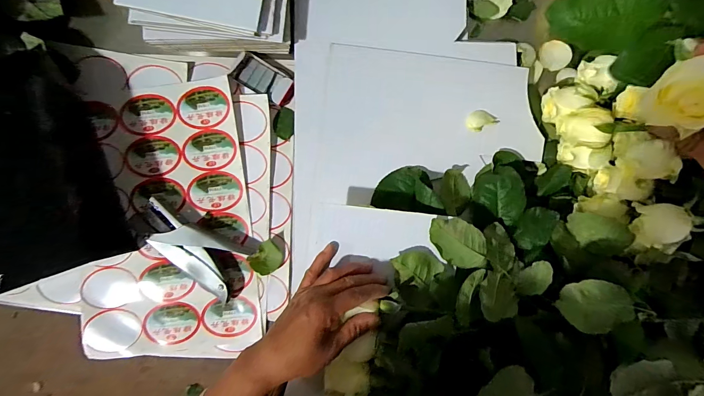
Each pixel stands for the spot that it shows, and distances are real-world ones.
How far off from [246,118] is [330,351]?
11.49 inches

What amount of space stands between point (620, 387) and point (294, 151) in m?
0.41

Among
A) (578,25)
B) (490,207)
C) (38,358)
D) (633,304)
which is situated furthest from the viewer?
(38,358)

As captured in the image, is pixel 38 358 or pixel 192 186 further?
pixel 38 358

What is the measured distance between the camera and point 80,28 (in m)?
0.42

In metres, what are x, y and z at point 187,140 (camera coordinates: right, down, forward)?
(-0.209, -0.072, 0.431)

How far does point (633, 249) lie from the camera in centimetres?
37.8

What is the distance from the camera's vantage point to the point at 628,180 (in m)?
0.37

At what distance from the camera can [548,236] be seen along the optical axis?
382 millimetres

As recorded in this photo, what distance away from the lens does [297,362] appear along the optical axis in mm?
310

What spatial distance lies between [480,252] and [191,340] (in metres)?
0.37

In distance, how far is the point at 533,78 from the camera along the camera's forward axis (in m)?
0.45

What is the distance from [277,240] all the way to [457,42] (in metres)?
0.34

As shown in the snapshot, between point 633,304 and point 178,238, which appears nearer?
point 633,304

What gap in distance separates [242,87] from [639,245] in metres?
0.50

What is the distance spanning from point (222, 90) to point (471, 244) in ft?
1.14

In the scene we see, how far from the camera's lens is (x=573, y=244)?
392mm

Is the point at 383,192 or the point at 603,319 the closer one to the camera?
the point at 603,319

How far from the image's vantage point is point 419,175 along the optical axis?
41.8cm

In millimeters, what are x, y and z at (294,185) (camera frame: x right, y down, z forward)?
(-74, -16, 437)

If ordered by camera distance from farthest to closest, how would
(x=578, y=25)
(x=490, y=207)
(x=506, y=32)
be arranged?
(x=506, y=32), (x=490, y=207), (x=578, y=25)

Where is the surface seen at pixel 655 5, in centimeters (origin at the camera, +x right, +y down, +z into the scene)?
(22.4, -14.2, 25.2)

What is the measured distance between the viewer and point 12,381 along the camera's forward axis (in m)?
0.99
